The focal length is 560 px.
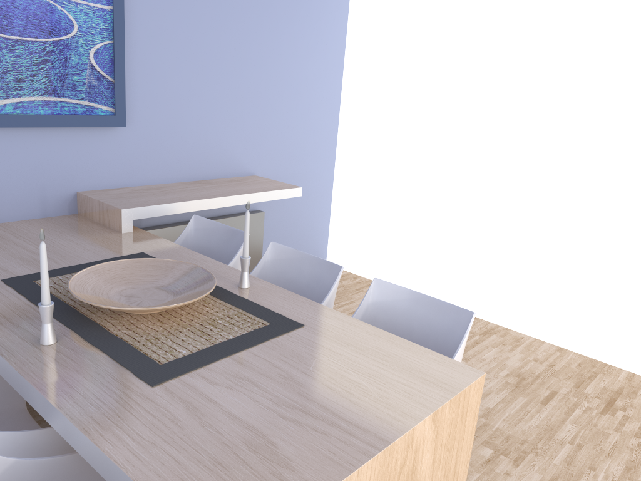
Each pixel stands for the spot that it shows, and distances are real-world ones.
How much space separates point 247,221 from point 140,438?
102 centimetres

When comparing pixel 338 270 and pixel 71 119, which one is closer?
pixel 338 270

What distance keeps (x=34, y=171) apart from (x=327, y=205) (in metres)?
2.37

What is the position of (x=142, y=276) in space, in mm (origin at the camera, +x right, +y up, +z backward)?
(-674, -136, -2099)

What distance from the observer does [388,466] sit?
1.32 m

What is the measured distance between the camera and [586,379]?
10.5 ft

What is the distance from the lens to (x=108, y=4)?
2.82 metres

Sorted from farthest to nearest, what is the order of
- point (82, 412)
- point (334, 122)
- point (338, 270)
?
point (334, 122) > point (338, 270) > point (82, 412)

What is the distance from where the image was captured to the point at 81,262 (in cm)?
231

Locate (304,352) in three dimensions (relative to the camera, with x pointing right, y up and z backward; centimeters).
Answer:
(-5, -34, -171)

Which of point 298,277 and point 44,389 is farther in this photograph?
point 298,277

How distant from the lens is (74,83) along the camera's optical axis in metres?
2.78

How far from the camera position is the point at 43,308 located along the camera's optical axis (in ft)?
5.21

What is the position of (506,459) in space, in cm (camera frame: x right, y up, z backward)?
(82, -96, -244)

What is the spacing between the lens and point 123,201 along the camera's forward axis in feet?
9.41

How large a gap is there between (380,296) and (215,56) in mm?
2063

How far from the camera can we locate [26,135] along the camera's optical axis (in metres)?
2.74

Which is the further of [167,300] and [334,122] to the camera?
[334,122]

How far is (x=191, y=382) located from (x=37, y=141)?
190 centimetres

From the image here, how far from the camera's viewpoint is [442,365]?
1.70 metres

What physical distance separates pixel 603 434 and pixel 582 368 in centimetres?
70

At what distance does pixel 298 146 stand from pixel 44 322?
285 cm

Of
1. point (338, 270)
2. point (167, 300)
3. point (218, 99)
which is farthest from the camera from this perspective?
point (218, 99)
